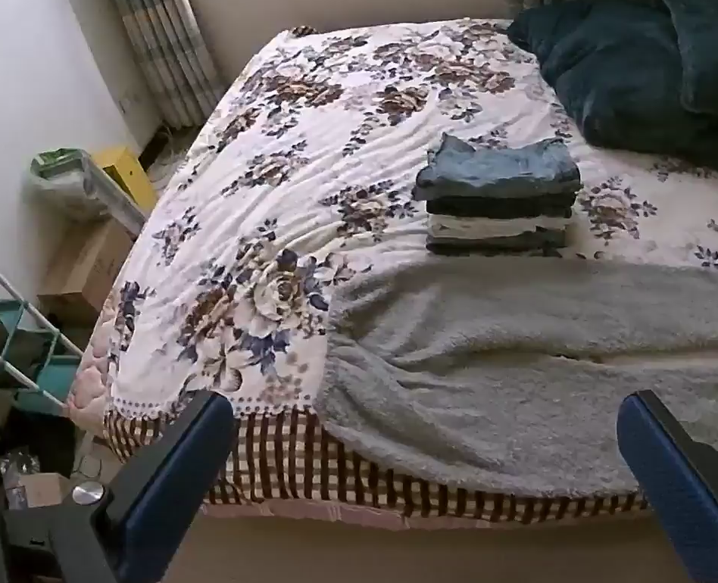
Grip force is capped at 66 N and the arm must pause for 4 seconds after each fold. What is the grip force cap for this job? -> 66 N
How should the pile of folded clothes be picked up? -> Support it from underneath and keep it level so the folded layers don't slide apart.
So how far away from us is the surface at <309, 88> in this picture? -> approx. 1.51 meters
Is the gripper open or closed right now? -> Wide open
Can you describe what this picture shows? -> A gripper with two dark blue fingers faces a bed with a floral cover, a grey fuzzy item laid across it, a stack of folded clothes and dark bedding at the top right, with boxes on the floor to the left.
